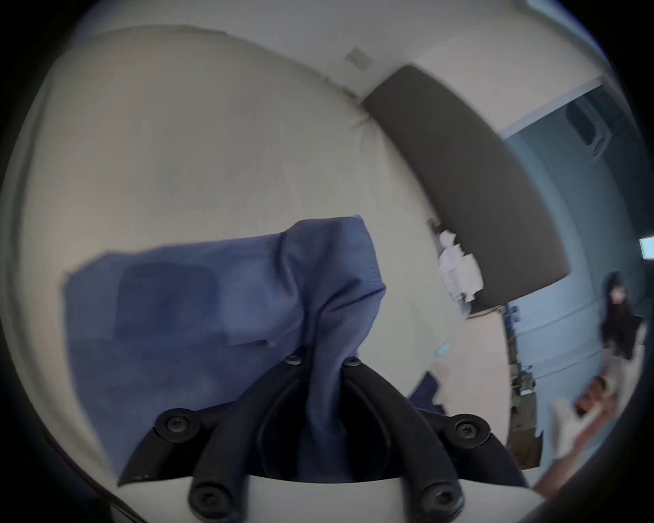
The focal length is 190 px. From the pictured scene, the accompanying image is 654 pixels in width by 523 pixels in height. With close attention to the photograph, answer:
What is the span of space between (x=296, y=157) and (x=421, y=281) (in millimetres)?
353

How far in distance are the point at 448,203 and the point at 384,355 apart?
762mm

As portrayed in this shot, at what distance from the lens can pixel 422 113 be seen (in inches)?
29.54

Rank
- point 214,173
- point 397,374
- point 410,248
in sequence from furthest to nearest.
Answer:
point 410,248, point 397,374, point 214,173

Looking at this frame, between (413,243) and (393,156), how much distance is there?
0.493m

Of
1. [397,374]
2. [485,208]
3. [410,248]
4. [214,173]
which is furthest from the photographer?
[485,208]

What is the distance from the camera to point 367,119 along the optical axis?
0.751 m

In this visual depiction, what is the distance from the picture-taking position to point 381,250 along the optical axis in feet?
1.090

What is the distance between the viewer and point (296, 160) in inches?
10.94

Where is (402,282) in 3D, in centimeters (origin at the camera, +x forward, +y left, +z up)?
(34.2, -14.0, -3.7)

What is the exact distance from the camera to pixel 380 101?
36.87 inches

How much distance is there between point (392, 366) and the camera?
0.249 m

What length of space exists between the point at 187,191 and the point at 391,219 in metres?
0.385

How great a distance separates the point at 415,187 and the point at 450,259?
1.064ft

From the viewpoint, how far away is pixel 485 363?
597mm

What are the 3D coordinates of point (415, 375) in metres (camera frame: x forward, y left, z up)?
(0.277, -0.153, -0.195)

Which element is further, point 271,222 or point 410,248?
point 410,248

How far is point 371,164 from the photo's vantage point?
47.2 centimetres

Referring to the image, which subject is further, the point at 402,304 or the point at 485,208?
the point at 485,208

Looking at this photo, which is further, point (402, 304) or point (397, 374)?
point (402, 304)

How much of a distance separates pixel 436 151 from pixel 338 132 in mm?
602

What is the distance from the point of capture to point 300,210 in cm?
24.3

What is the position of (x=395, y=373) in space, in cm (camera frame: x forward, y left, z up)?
(24.8, -10.3, -16.5)
